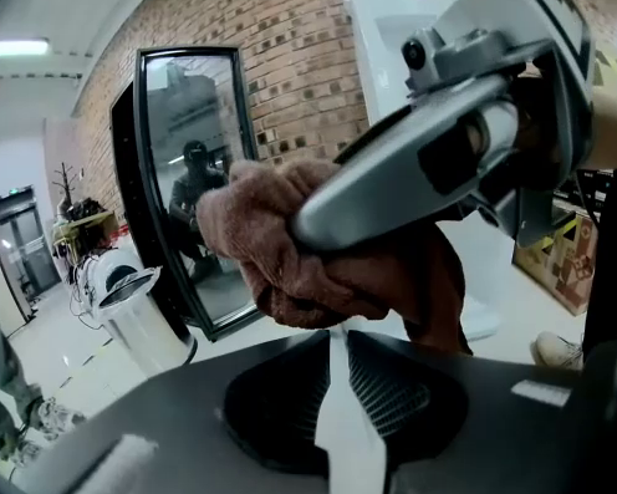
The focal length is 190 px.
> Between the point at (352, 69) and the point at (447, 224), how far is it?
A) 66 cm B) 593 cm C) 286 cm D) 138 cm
A
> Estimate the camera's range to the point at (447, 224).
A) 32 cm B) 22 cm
A
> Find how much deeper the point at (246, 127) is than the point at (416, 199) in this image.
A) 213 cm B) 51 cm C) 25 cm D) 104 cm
B
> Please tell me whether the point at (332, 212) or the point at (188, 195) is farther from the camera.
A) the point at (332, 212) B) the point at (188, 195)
B
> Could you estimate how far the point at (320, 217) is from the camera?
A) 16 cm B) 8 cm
B
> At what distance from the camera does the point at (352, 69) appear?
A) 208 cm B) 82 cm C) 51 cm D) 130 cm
C
